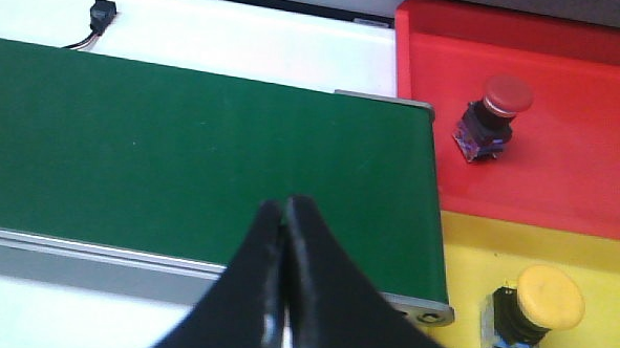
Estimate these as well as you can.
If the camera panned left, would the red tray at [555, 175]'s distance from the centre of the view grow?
Yes.
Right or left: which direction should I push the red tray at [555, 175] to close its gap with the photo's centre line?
Left.
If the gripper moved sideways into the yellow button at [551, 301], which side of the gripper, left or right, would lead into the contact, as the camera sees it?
Right.
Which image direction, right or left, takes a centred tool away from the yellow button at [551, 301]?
Left.
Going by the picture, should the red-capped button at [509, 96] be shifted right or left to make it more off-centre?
Right.
